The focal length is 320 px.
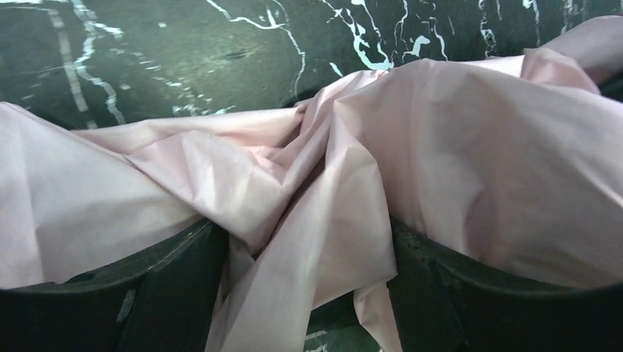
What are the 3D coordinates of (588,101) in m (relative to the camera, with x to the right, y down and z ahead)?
(0.075, -0.021, 0.083)

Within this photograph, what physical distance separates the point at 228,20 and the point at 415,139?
0.320ft

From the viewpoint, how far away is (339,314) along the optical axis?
197 millimetres

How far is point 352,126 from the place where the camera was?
0.430 feet

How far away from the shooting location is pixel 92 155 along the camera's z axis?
11.7 centimetres

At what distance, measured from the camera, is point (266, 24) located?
15.0 cm

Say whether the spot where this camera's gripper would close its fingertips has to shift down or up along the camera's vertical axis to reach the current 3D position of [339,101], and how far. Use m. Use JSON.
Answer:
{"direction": "up", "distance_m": 0.050}

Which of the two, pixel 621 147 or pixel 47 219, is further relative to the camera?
pixel 47 219

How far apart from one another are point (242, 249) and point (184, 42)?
9.2 cm

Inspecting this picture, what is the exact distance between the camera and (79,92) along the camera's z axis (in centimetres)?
12.3

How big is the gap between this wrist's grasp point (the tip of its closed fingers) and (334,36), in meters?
0.10

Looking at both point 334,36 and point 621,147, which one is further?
point 334,36

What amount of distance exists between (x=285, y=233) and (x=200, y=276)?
3.3 cm

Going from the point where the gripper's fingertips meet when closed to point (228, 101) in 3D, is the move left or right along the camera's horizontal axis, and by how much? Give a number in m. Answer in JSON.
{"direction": "left", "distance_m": 0.034}

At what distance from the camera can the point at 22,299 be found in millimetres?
45

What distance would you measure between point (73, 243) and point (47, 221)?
0.47 inches

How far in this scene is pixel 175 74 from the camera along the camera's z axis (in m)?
0.14

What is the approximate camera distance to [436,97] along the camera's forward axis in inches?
4.29

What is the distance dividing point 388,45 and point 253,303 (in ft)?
0.51

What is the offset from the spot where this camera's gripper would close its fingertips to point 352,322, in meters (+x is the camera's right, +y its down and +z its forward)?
(0.032, 0.074, 0.053)

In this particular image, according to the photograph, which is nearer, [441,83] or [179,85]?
[441,83]

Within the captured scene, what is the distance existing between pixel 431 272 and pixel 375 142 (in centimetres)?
5.9

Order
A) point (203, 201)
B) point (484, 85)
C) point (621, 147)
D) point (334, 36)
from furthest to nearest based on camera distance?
point (334, 36)
point (203, 201)
point (484, 85)
point (621, 147)

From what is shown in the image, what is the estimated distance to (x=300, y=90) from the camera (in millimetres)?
164

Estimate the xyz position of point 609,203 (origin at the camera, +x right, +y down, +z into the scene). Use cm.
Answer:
(7.7, 0.6, 7.9)

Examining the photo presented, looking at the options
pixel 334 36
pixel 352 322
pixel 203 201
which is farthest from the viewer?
pixel 352 322

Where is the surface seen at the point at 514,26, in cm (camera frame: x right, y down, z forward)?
(15.3, -11.1, 22.9)
